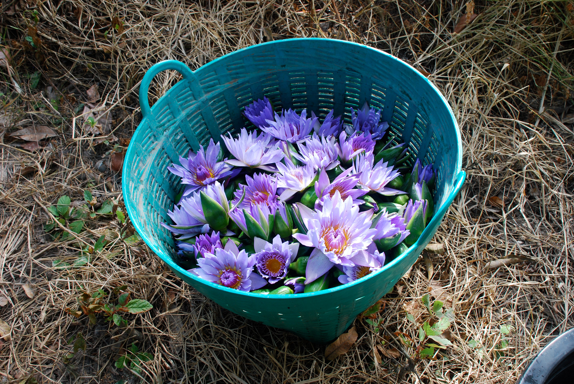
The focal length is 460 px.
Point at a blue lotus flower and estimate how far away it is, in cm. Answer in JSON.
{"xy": [367, 122], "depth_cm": 69.1}
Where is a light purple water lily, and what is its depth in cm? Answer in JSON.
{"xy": [336, 235], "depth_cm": 53.2}
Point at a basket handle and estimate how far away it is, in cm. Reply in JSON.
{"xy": [152, 74], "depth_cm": 55.4}
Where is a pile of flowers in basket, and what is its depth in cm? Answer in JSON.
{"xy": [298, 203], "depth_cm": 56.1}
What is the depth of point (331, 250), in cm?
52.3
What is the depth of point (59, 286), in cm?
72.1
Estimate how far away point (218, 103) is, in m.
0.701
